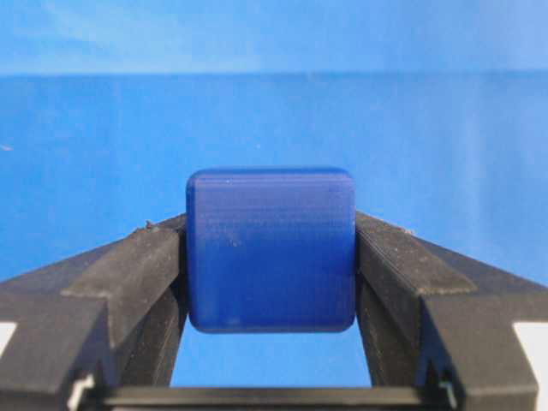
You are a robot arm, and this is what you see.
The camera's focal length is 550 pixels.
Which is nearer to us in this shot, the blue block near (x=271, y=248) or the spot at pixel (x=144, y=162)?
blue block near (x=271, y=248)
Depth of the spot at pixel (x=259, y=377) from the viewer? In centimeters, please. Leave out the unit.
30.6
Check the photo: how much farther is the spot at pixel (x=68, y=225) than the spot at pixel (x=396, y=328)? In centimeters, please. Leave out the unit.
17.8
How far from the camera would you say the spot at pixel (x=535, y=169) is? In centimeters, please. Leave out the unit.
29.7
